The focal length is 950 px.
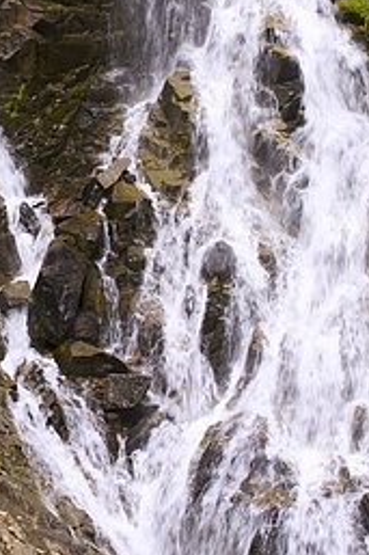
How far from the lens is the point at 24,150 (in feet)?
71.8

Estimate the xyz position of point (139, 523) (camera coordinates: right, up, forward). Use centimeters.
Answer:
(-87, -458, 1879)

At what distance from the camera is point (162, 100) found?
22.2 metres

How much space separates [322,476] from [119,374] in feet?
14.5

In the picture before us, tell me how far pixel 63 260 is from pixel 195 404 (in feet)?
13.3

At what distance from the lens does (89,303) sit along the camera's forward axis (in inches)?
802

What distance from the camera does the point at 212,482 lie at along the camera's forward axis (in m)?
19.0

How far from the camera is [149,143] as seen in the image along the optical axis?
2189 cm

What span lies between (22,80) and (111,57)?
90.4 inches

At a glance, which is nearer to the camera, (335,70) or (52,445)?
(52,445)

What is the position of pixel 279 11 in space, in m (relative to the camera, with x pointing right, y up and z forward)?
(2.36, 6.53, 22.92)

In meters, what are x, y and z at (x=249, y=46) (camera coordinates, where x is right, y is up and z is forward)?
(1.58, 5.56, 22.50)

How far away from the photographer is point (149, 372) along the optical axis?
20.1 meters

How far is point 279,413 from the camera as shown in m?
19.9

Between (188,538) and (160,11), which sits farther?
(160,11)

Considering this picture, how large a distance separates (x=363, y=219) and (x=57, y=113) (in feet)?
24.6

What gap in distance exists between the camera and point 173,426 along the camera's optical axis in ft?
65.0

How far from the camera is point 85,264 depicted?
67.2ft

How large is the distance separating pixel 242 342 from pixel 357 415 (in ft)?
8.88

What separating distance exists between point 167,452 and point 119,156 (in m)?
6.67
